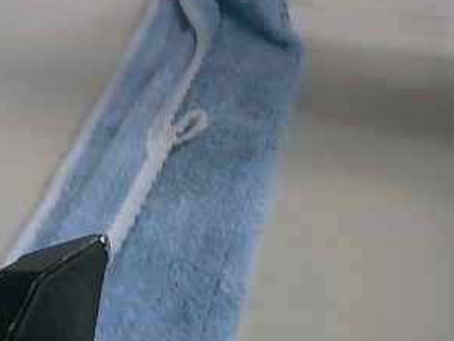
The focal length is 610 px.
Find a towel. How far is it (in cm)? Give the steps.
Pixel: (166, 169)
Opposite edges: (35, 213), (249, 268)
Size in pixels = √((249 − 35)² + (268 − 213)²) = 221 px
True size ≈ 9.9 cm
Distance = focal length × true size / size in pixels = 610 × 9.9 / 221 = 27.3 cm
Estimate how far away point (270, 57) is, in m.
0.37
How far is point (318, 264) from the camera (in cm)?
25.8
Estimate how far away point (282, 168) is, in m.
0.30
